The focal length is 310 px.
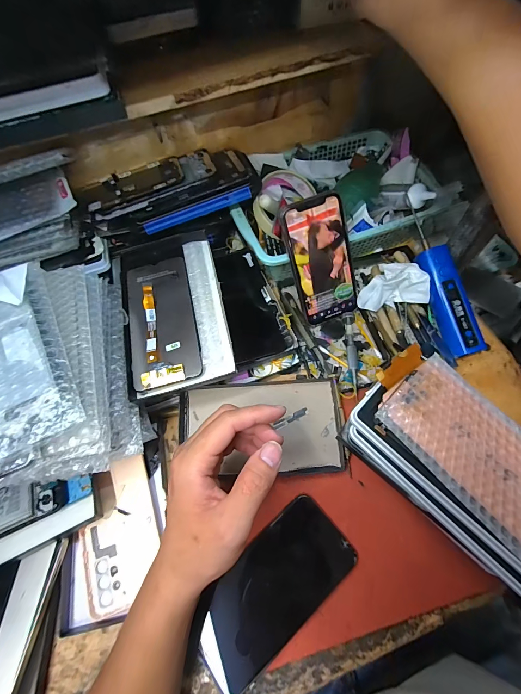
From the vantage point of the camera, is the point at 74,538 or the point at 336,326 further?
the point at 336,326

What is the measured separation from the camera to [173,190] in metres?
0.373

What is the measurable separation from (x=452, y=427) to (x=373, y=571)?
152 mm

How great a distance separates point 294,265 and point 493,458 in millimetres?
265

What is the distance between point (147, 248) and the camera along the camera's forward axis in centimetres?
38.2

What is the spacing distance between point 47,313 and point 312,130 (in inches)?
16.36

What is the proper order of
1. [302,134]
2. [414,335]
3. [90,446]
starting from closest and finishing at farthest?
[90,446], [414,335], [302,134]

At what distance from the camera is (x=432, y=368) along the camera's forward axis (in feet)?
0.962

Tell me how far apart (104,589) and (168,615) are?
127 millimetres

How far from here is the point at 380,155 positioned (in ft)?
1.466

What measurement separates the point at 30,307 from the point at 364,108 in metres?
0.494

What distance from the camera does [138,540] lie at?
315 millimetres

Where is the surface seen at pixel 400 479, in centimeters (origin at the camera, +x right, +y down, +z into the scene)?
(12.6, 11.9, 28.3)

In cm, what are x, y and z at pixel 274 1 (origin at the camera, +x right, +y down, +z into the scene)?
(1.4, -34.4, 30.6)

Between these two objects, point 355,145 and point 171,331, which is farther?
point 355,145

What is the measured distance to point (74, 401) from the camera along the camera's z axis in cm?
23.1

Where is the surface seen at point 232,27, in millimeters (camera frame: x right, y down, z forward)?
(-29, -336, 323)

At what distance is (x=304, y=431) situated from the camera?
0.342m

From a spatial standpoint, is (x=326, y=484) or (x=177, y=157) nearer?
(x=326, y=484)

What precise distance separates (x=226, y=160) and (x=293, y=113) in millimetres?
112

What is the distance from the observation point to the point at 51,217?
1.060ft

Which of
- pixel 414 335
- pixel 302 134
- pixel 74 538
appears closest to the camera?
pixel 74 538

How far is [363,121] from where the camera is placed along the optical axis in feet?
1.495
